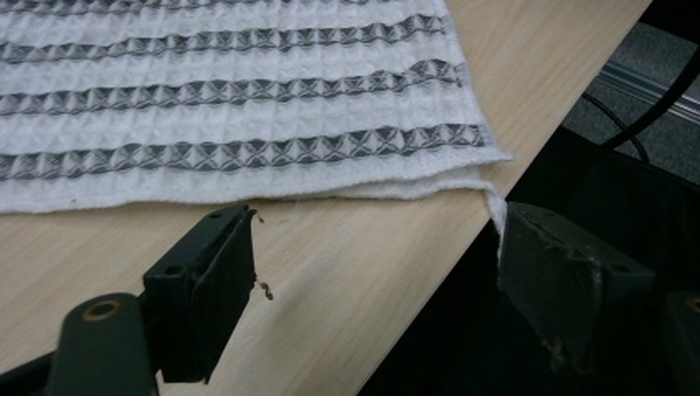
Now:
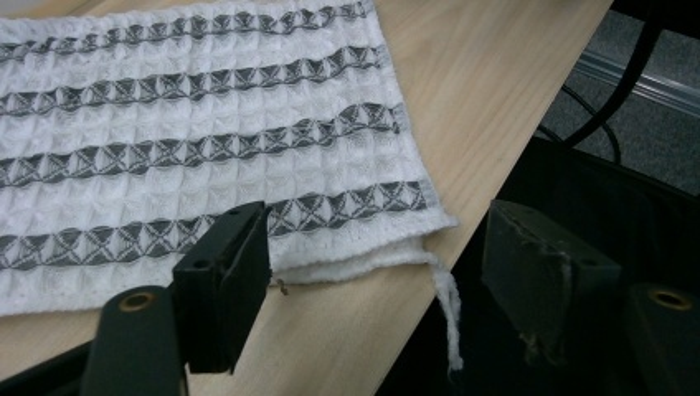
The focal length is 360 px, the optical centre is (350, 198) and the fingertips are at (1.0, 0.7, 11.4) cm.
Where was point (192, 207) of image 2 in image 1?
[283, 132]
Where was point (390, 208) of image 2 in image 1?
[454, 142]
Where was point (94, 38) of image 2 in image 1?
out of view
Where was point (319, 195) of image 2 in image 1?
[394, 128]
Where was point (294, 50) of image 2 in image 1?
[368, 16]
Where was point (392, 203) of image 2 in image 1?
[455, 139]
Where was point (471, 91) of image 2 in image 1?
[523, 61]
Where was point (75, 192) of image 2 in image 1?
[185, 115]
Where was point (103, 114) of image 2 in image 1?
[206, 57]
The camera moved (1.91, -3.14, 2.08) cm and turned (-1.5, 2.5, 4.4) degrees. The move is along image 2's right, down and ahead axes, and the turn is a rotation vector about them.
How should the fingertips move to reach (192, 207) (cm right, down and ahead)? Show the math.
In image 1: (283, 132)
Lens distortion: small
With the camera's turn undone = (283, 132) rotated by (1.5, -2.5, -4.4) degrees = (261, 128)
Parallax in y = 128 - 207 = -79 px
Pixels from centre = 128 - 198 = -70 px
Depth = (focal length · move down - pixels from centre · move ahead) / parallax = (360 · (-3.14) - (-70) · 2.08) / (-79) = (-1130.4 - (-145.6)) / (-79) = -984.8 / (-79) = 12.5 cm
Right of the camera = (x - centre x) · depth / focal length = (192 - 350) · 12.5 / 360 = -5.5 cm
Down from the camera = (y - centre y) · depth / focal length = (207 - 198) · 12.5 / 360 = 0.3 cm
From the fingertips = (right, down, depth) - fingertips = (-5.5, 0.3, 12.5) - (1.0, 0.7, 11.4) = (-6.5, -0.4, 1.1) cm
Is that point where the fingertips would close? no
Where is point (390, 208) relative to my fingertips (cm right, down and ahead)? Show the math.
In image 1: (454, 142)
Lens distortion: small
With the camera's turn undone = (454, 142) rotated by (1.5, -2.5, -4.4) degrees = (433, 126)
Parallax in y = 126 - 208 = -82 px
Pixels from centre = 126 - 198 = -72 px
Depth = (focal length · move down - pixels from centre · move ahead) / parallax = (360 · (-3.14) - (-72) · 2.08) / (-82) = (-1130.4 - (-149.76)) / (-82) = -980.64 / (-82) = 12.0 cm
Right of the camera = (x - centre x) · depth / focal length = (390 - 350) · 12.0 / 360 = 1.3 cm
Down from the camera = (y - centre y) · depth / focal length = (208 - 198) · 12.0 / 360 = 0.3 cm
From the fingertips = (right, down, depth) - fingertips = (1.3, 0.3, 12.0) - (1.0, 0.7, 11.4) = (0.3, -0.4, 0.6) cm
Is that point where the fingertips would close? maybe
